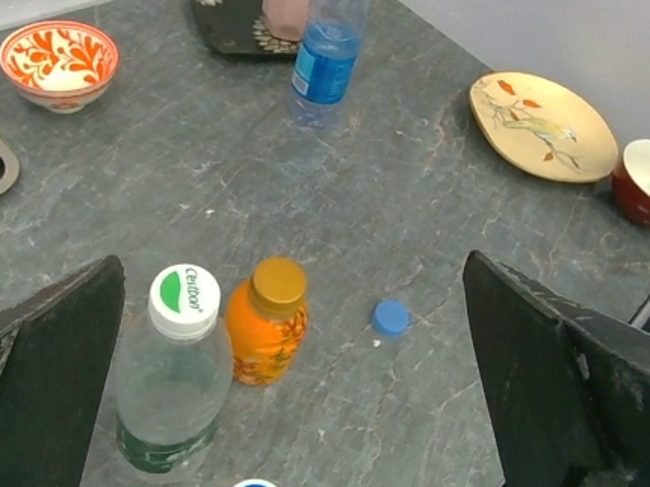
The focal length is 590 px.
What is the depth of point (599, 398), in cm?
8.4
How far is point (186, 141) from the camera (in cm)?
63.9
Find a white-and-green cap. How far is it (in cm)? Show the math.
Position in the image: (186, 292)
Edge pixels: (178, 337), (190, 264)
Apparent size = √((190 - 178)² + (337 - 264)²) = 74 px
Actual size ≈ 3.4 cm
Depth = focal length × actual size / apparent size = 590 × 3.4 / 74 = 27.1 cm
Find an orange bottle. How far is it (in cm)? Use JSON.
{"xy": [266, 318], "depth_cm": 41.6}
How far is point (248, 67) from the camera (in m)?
0.742
